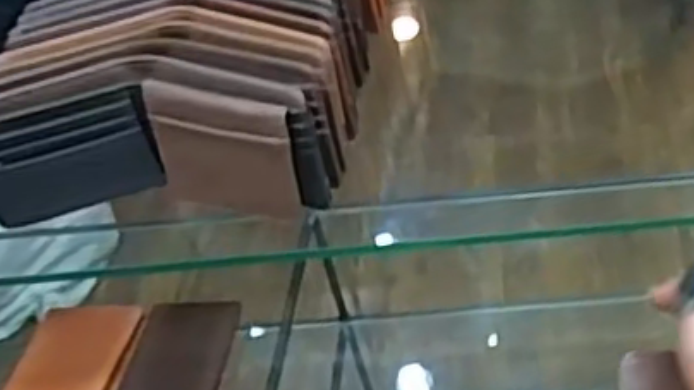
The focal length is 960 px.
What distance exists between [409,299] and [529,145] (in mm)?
587

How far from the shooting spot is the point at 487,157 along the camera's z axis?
2356 millimetres

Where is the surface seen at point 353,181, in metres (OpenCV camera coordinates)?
(0.017, -0.034, 2.286)

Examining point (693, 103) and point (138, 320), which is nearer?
point (138, 320)

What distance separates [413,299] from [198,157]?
145.7 cm

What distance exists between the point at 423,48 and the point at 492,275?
0.696 meters

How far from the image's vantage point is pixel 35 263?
6.758ft

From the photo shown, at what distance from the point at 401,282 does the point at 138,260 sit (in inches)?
23.13

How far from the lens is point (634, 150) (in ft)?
7.472

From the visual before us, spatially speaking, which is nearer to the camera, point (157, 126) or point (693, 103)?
point (157, 126)

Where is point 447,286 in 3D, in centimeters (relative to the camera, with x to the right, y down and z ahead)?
(20.9, 18.8, 200.2)

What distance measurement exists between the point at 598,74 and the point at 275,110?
1.980m

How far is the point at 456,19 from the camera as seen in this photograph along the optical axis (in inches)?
96.43

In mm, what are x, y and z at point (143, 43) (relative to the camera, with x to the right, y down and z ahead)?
(-121, -93, 610)

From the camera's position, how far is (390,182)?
2.325 m

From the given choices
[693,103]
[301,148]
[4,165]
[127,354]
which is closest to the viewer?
[301,148]

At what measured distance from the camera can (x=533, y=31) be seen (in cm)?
243.0

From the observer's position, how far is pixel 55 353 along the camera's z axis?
3.049 ft

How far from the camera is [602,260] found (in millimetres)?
2123

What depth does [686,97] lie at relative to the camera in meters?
2.307

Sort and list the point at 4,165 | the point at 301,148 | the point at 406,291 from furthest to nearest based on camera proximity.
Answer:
the point at 406,291 > the point at 4,165 > the point at 301,148

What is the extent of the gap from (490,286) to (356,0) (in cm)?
139.5
